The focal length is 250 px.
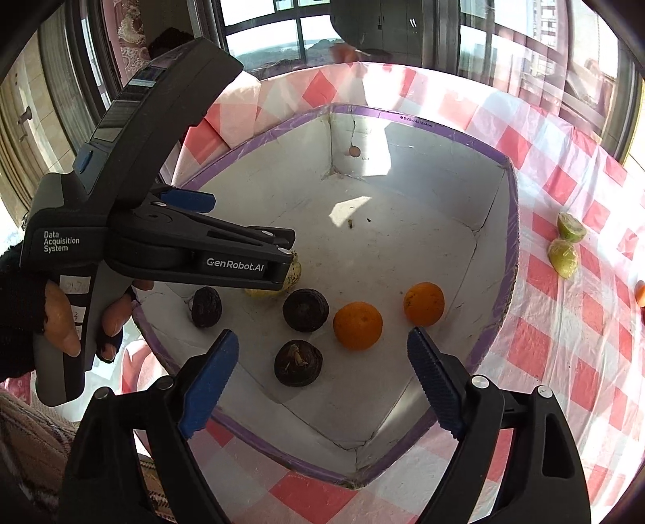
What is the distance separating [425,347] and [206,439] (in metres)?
0.21

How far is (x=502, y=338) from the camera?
19.8 cm

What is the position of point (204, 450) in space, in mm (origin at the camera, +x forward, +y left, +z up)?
(162, 108, -166)

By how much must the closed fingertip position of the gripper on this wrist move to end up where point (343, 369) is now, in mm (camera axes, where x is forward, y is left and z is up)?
(76, -16, -52)

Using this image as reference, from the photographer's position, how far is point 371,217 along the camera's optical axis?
31.1cm

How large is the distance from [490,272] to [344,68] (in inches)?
14.51

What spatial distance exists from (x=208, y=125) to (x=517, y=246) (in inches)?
11.05

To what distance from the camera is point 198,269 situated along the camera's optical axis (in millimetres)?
91

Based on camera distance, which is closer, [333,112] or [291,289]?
[291,289]

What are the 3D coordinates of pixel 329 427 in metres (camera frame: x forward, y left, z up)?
(0.175, -0.005, -0.131)

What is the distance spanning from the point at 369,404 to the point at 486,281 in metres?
0.14

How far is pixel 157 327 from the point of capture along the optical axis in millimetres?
133

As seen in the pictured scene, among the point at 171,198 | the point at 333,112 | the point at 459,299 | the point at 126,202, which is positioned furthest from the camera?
the point at 333,112

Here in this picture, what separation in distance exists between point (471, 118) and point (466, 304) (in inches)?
12.33

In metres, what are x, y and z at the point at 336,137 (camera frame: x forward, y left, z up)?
(0.320, -0.019, 0.186)

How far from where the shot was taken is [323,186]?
35.6 centimetres

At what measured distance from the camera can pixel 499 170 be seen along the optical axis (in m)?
0.20

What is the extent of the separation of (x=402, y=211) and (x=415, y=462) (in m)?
0.29

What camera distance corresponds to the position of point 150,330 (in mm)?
120

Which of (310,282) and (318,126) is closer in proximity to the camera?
(310,282)

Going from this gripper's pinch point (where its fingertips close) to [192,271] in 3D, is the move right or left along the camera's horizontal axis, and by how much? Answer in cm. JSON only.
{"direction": "left", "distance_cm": 5.3}

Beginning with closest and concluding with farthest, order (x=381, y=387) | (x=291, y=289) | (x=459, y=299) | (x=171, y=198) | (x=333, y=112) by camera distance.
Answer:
(x=171, y=198)
(x=381, y=387)
(x=459, y=299)
(x=291, y=289)
(x=333, y=112)

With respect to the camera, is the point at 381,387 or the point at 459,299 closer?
the point at 381,387

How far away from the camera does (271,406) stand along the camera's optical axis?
0.18 metres

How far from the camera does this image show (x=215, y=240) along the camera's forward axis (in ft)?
0.30

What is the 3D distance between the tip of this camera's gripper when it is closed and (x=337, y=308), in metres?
0.11

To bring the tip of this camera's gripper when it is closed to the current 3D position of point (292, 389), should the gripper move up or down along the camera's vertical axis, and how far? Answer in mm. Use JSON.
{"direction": "down", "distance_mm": 69}
